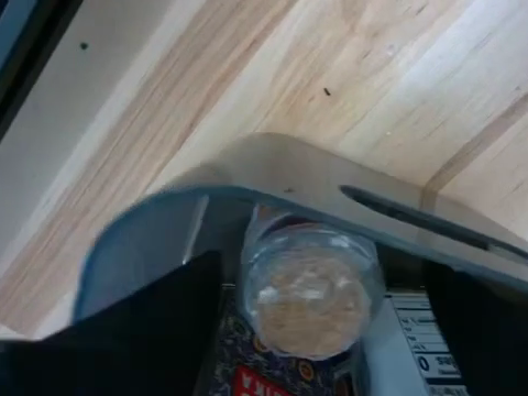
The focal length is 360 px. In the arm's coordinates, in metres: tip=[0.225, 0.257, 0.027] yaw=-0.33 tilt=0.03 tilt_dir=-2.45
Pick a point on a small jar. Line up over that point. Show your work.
Small jar: at (308, 288)
Going straight down, the gripper lands at: (324, 263)
Gap right in the picture ≈ -0.006 m
Gap up in the picture ≈ 0.011 m (measured in the arm's xy plane; from this camera angle, the point appears below the landing spot)
Picture right, in the arm's axes = (cos(yaw), sin(yaw)) = (cos(-0.33), sin(-0.33)) = (0.946, -0.324)
Picture up, in the arm's axes = (-sin(yaw), cos(yaw)) = (0.324, 0.946)
Move = gap right × picture right + gap up × picture up = -0.006 × (0.946, -0.324) + 0.011 × (0.324, 0.946) = (-0.002, 0.012) m
Target = tip + move = (0.225, 0.257) + (-0.002, 0.012) = (0.223, 0.269) m
Length of the move = √((-0.002)² + 0.012²) = 0.012 m
Lined up already (within 0.02 m)? 0.012 < 0.02, so yes
